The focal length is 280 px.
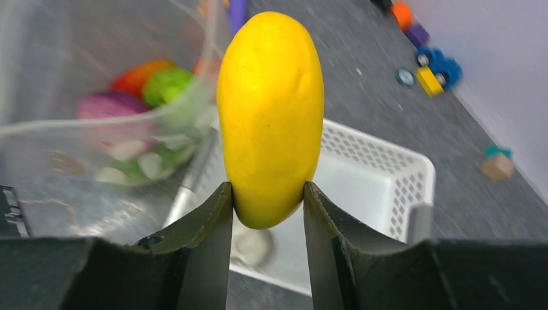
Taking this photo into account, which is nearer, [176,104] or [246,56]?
[246,56]

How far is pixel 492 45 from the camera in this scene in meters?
0.468

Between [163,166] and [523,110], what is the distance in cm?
57.8

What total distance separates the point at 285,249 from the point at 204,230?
322 millimetres

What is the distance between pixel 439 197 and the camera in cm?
45.3

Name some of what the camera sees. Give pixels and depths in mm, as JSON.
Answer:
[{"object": "yellow mango", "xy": [270, 116], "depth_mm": 129}]

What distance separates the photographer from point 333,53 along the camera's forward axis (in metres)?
0.516

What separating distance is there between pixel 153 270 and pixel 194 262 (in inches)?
0.69

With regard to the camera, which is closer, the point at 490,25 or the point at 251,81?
the point at 251,81

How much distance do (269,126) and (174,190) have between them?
0.299m

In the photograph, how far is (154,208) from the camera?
37.7cm

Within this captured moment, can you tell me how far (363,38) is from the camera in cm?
54.1

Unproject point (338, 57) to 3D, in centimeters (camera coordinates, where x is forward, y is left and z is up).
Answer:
(51.5, -12.3, 18.1)

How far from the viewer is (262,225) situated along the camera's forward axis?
0.155 meters

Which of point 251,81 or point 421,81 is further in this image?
point 421,81

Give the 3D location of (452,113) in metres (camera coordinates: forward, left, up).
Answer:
(0.515, -0.335, 0.079)

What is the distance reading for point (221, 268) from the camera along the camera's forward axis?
99 millimetres

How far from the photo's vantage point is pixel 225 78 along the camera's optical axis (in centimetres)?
13.8
